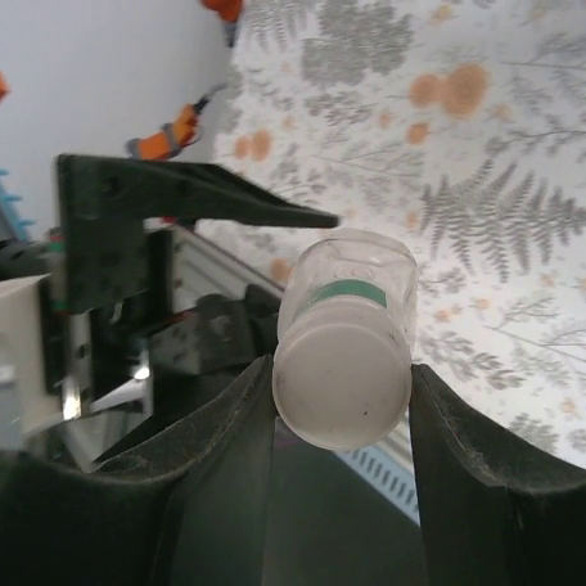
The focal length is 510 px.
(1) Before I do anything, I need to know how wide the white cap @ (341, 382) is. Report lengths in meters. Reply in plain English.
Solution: The white cap @ (341, 382) is roughly 0.037 m across.
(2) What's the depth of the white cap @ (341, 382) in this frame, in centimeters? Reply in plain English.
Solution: Along the camera's viewing axis, the white cap @ (341, 382) is 13.7 cm out.
